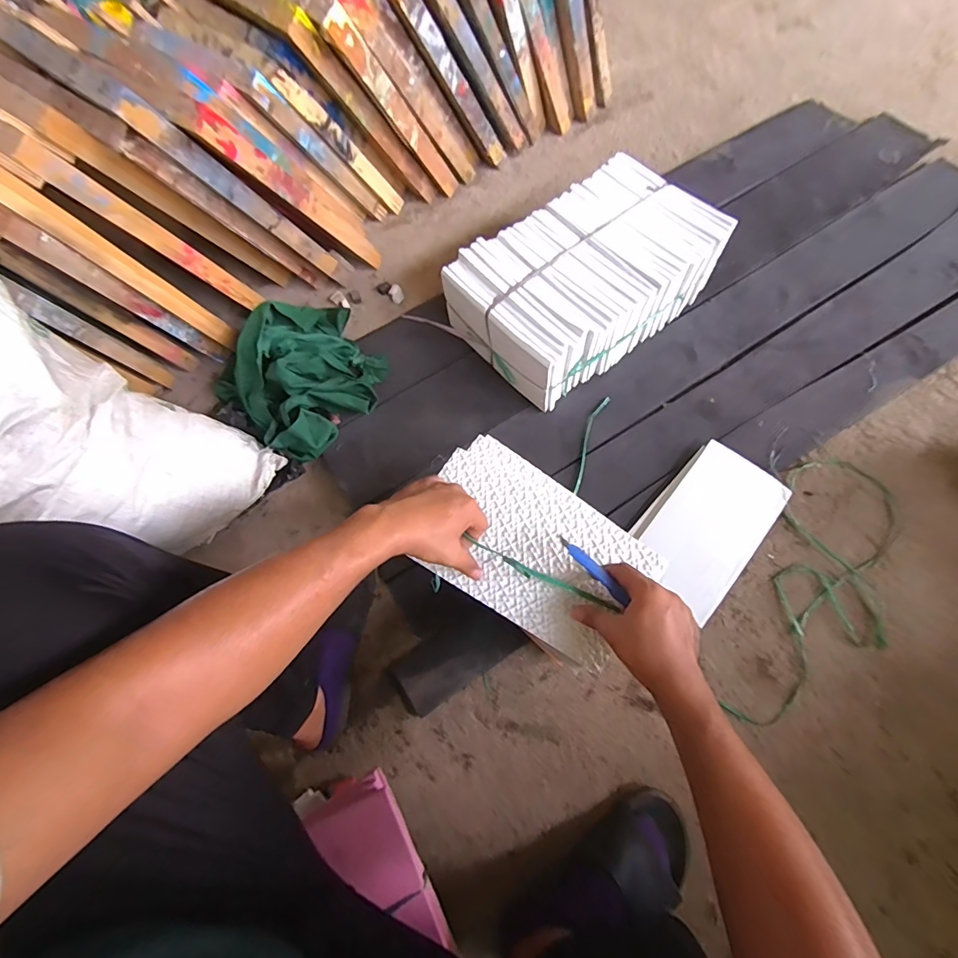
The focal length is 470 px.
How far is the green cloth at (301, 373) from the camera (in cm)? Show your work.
Endpoints: (241, 415), (350, 310)
Actual size ≈ 28.5 cm
Size in the image = sqrt((350 - 241)^2 + (415 - 310)^2) = 151 px
Distance from the camera = focal length * actual size / size in the image = 470 * 28.5 / 151 = 88.7 cm
